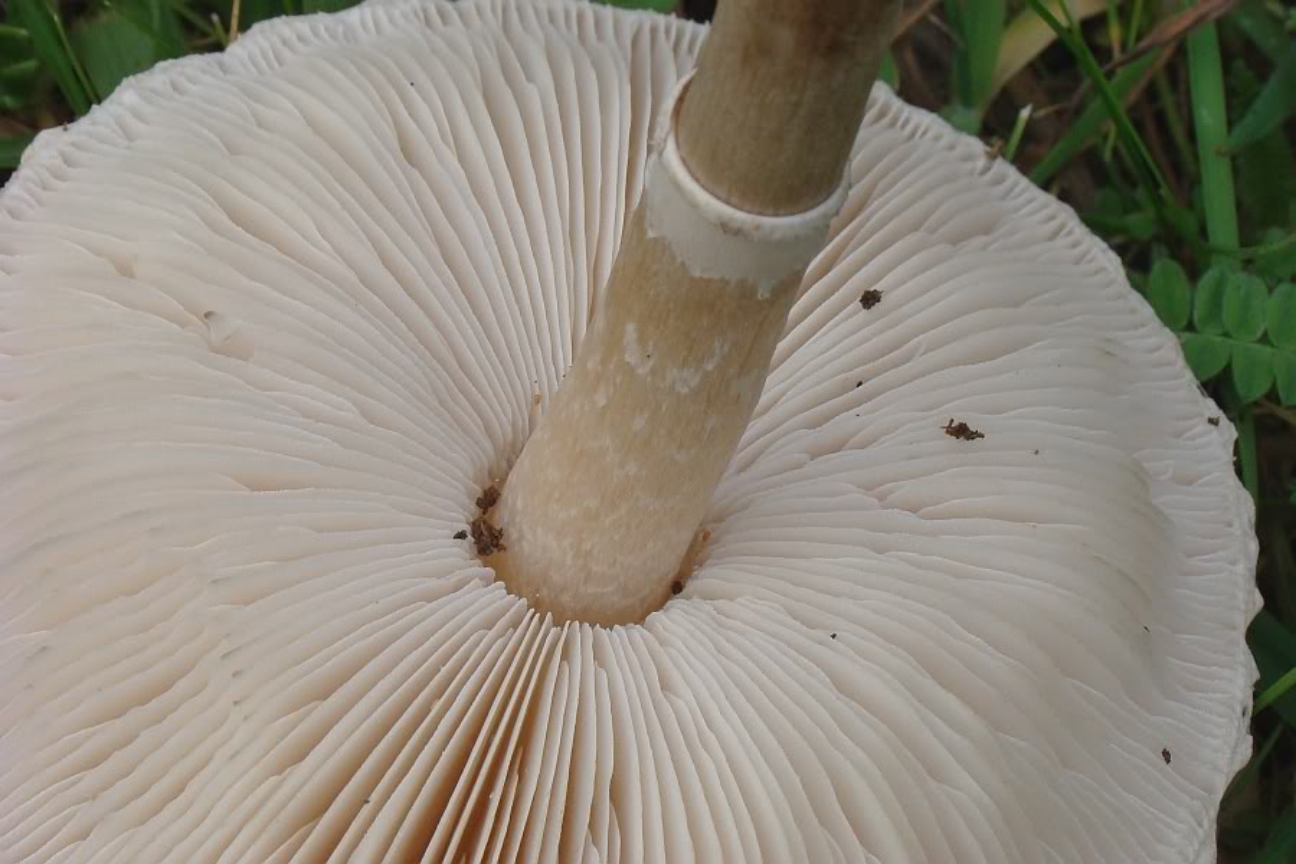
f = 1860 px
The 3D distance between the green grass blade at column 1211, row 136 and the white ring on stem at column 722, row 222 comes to 10 cm.
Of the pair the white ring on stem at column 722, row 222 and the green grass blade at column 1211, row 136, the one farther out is the green grass blade.
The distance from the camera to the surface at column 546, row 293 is 16 cm.
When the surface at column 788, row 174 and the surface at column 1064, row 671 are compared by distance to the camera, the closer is the surface at column 788, row 174.
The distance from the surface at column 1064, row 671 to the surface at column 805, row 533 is 2 cm.
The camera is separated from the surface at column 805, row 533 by 15 cm.
